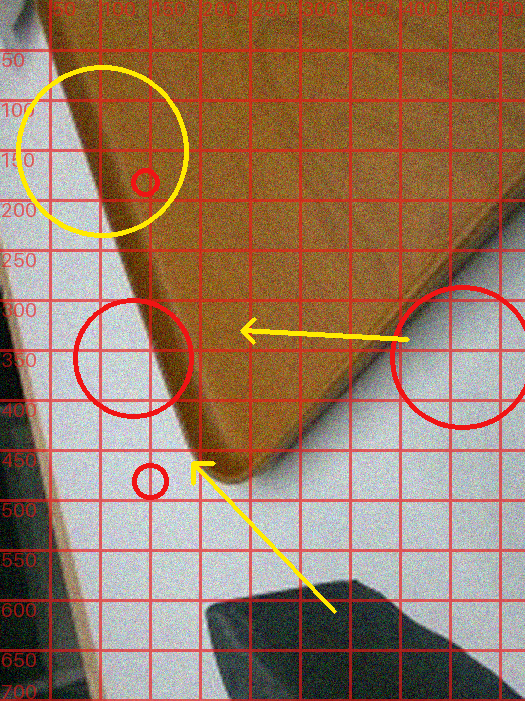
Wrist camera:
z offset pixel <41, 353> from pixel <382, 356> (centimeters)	29
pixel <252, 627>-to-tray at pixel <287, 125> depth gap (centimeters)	13
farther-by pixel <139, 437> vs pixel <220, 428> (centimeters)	8
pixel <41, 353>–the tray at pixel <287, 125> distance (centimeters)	33
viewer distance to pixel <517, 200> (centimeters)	13
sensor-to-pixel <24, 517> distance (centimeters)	177
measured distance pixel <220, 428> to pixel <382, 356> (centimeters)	9
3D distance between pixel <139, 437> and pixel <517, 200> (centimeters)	24
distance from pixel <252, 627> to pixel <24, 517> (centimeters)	188
